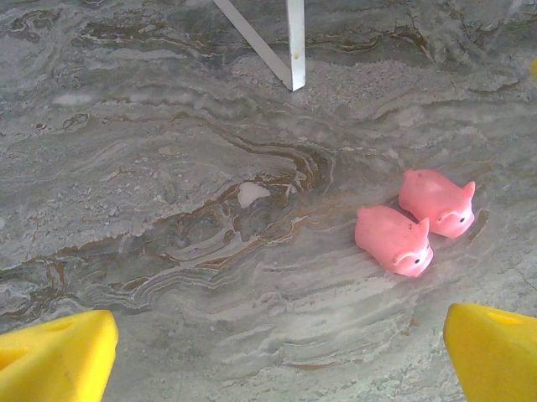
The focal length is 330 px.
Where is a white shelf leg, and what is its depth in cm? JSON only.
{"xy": [294, 79], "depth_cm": 24.7}
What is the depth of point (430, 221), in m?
0.194
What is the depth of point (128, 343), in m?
0.191
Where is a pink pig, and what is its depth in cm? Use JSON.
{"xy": [396, 242], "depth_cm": 18.1}
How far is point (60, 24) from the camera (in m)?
0.318
